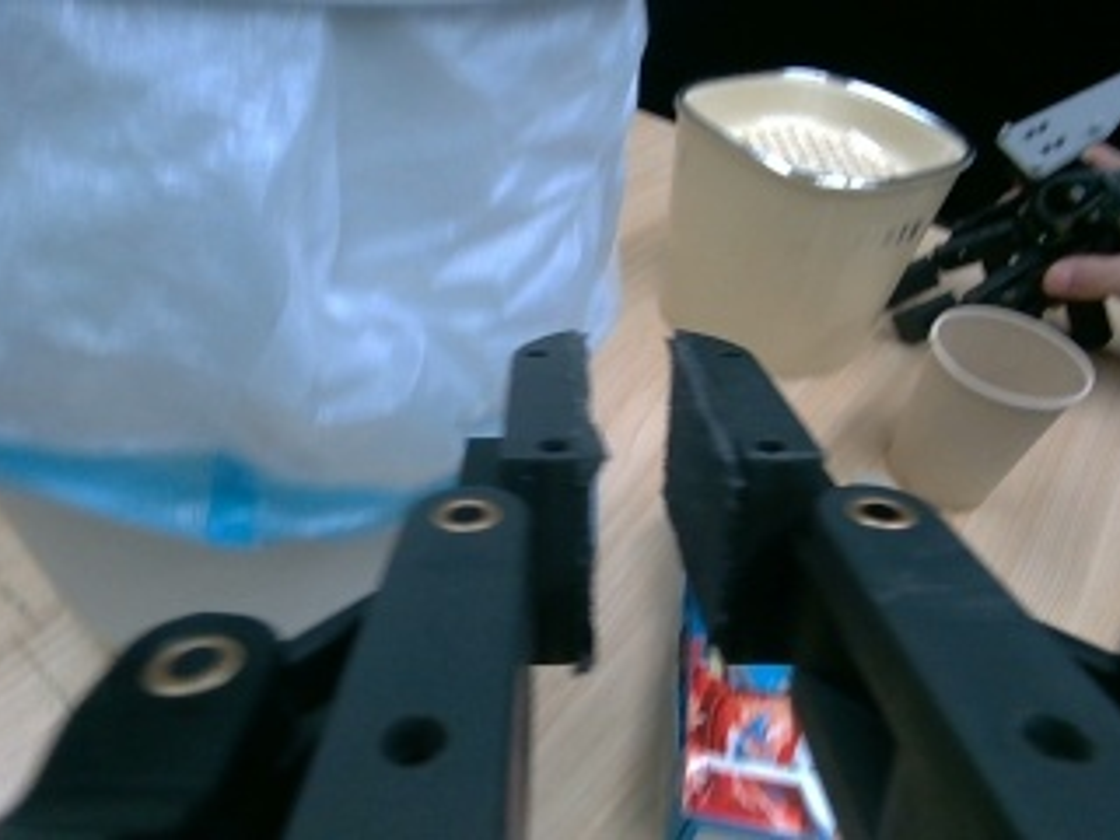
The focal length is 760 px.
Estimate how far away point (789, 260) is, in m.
0.401
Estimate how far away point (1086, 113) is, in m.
0.424
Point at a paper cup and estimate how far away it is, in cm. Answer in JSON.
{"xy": [974, 435], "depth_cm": 35.4}
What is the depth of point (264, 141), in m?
0.124
